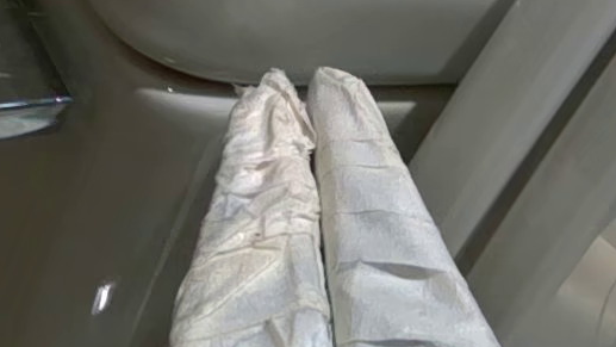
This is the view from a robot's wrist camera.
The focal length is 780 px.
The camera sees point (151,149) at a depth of 0.134 m.
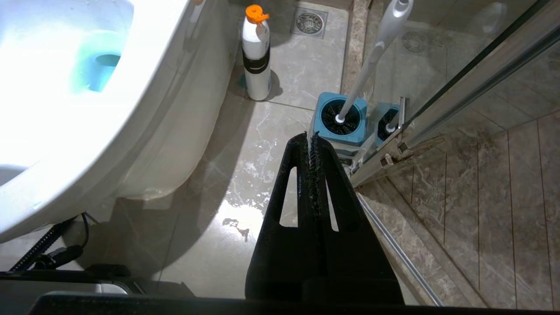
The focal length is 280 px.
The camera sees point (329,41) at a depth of 0.829 m.
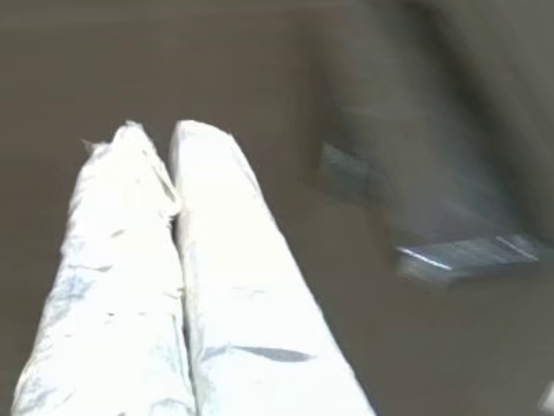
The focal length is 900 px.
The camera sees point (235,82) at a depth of 0.452 m.
